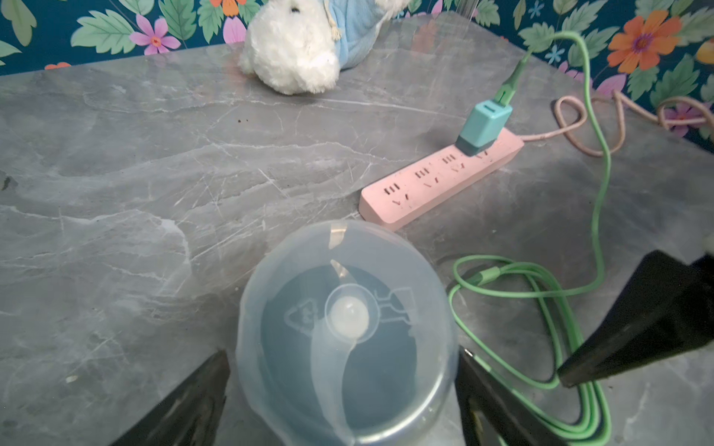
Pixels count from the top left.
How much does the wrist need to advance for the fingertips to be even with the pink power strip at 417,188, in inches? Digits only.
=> 6.9
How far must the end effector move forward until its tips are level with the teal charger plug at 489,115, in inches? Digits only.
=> 8.2
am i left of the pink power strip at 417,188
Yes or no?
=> Yes.
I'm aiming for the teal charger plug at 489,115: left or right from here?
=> right
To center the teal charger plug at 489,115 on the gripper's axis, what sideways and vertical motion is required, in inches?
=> right by 5.7; up by 2.6
